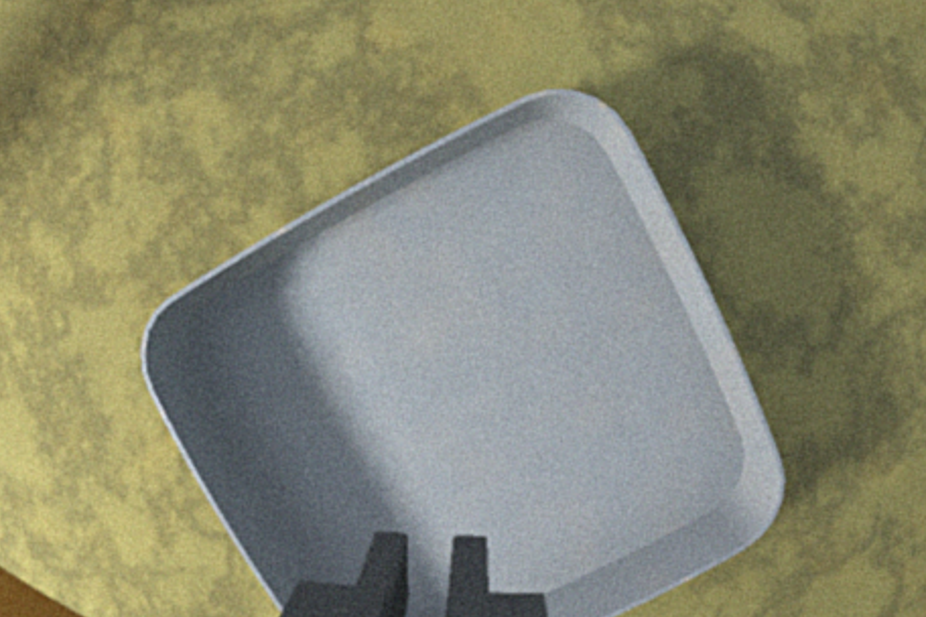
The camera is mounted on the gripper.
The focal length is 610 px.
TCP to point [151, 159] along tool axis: 14.5 centimetres
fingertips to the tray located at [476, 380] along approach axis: 13.7 centimetres
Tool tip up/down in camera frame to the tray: Up
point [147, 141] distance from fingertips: 26.2 centimetres
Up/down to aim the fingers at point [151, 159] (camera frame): Up
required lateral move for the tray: Right
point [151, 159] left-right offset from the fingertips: 15.9 centimetres to the left
